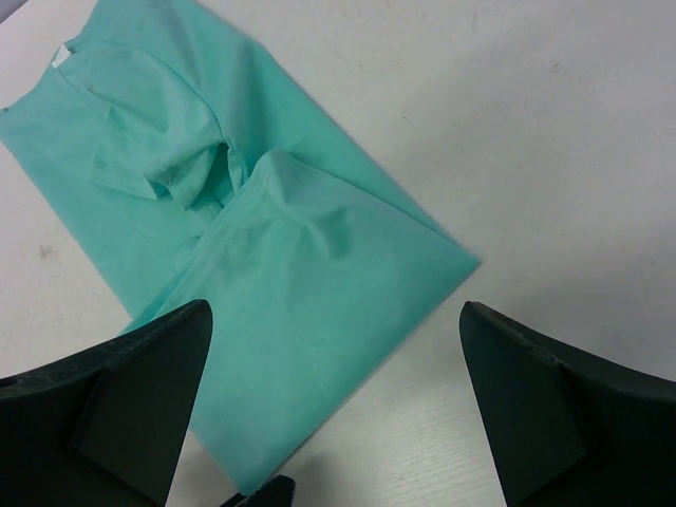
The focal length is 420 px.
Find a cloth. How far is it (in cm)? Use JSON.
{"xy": [201, 179], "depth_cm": 31.0}
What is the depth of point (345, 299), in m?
0.291
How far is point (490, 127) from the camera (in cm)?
27.2
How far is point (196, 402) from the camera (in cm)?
32.0
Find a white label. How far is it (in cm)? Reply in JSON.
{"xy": [61, 53], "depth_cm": 40.1}
